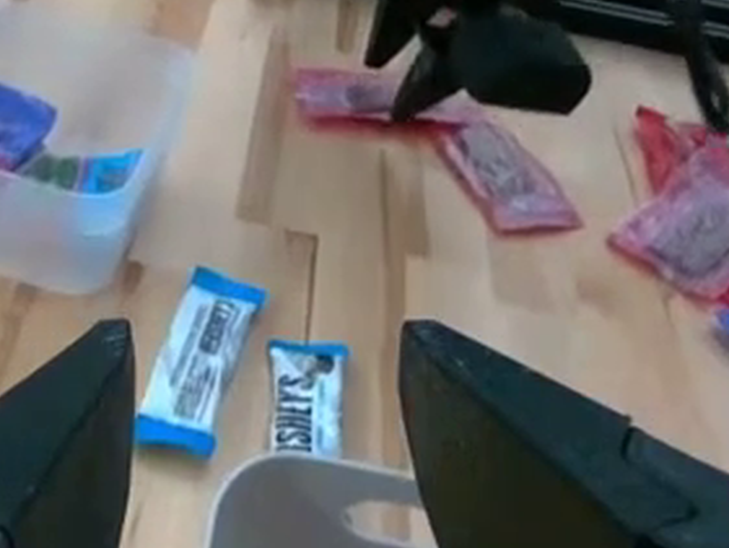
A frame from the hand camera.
i need the depth for the point at (675, 55) Answer: 0.66 meters
what depth is the point at (418, 261) at Answer: 0.43 meters
How far is the point at (418, 261) away from the point at (281, 471)? Answer: 0.21 meters
How far does the camera sit from the point at (227, 141)? Answer: 0.46 meters
Say the depth of the point at (507, 432). Answer: 0.08 meters
Depth of the point at (398, 307) minus depth of the point at (717, 479)? Answer: 0.33 meters
